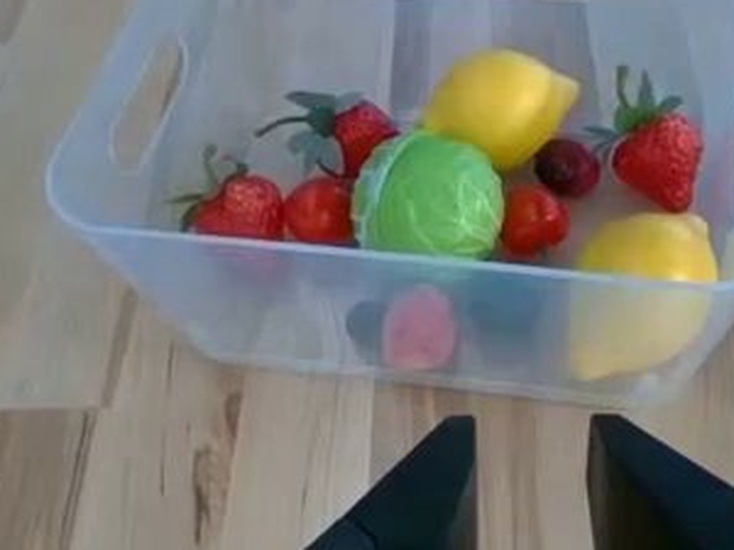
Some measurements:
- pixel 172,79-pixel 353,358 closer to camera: pixel 353,358
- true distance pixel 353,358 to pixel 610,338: 8 centimeters
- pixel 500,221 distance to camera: 26 centimeters
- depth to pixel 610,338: 22 centimeters
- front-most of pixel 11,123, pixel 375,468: pixel 375,468
